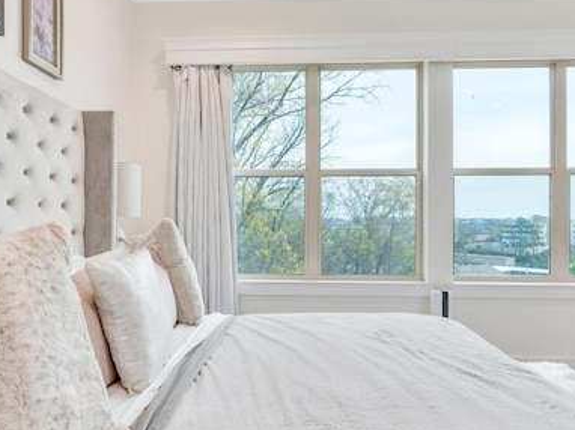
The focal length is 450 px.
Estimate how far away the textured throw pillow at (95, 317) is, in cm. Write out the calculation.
Opposite edges: (77, 268), (112, 384)
Real span ≈ 33.4 cm
Span in pixels = √((112 − 77)² + (384 − 268)²) = 121 px
Depth = focal length × real span / span in pixels = 450 × 33.4 / 121 = 124.2 cm
